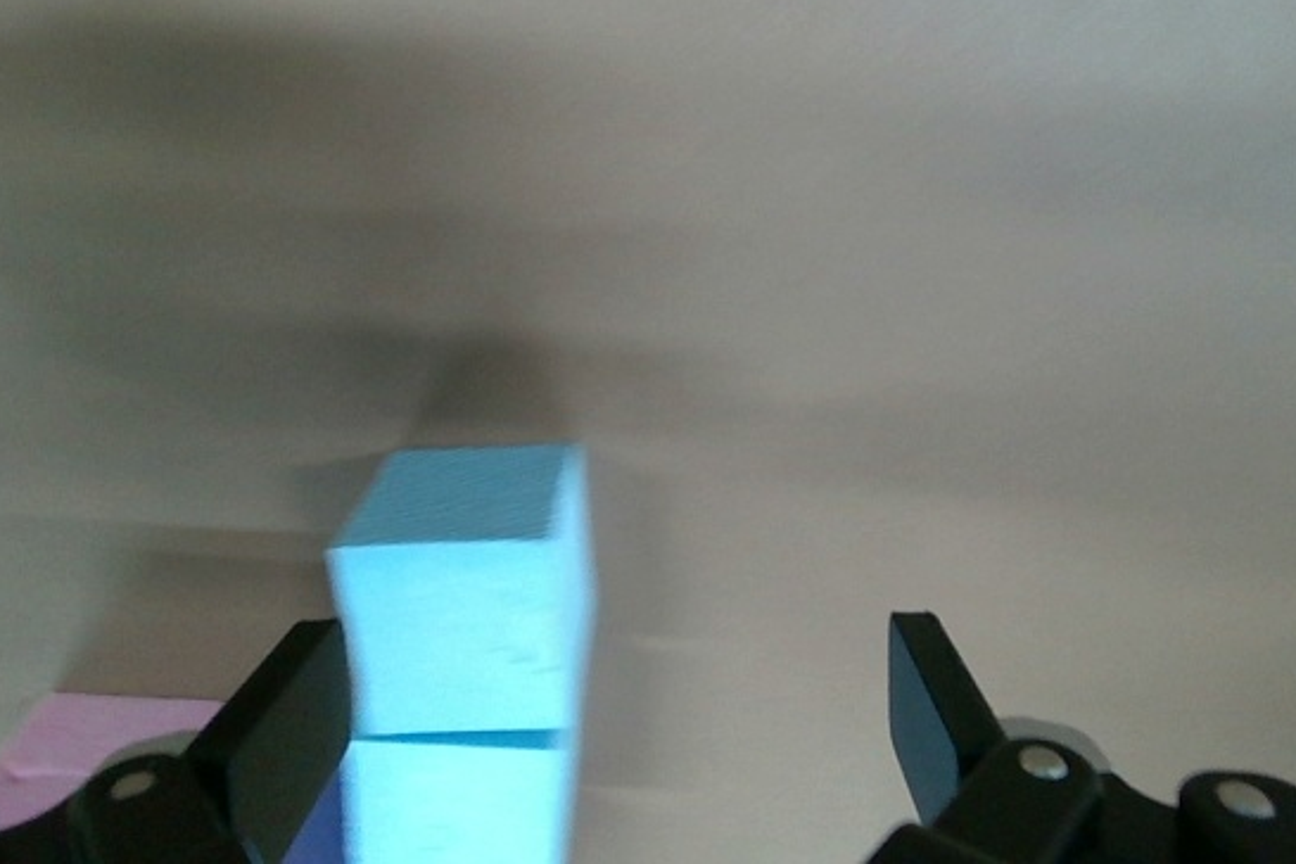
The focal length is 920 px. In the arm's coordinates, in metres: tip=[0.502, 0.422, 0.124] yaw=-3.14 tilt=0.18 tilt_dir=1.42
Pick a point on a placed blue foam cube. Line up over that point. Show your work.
Placed blue foam cube: pixel (464, 592)
Spot straight below the gripper: (652, 371)
Offset right in the image ≈ -0.047 m
Offset up in the image ≈ -0.040 m
Image right, in the arm's axes = (cos(yaw), sin(yaw)) = (cos(-3.14), sin(-3.14)) = (-1.000, -0.002)
Image up, in the arm's axes = (-sin(yaw), cos(yaw)) = (0.002, -1.000)
Move = offset right × image right + offset up × image up = -0.047 × (-1.000, -0.002) + (-0.040) × (0.002, -1.000) = (0.047, 0.040) m
Goal = tip + move = (0.502, 0.422) + (0.047, 0.040) = (0.549, 0.462) m
Length of the move = √(0.047² + 0.040²) = 0.062 m
Lined up before moving (within 0.02 m)? 0.062 ≥ 0.02, so no
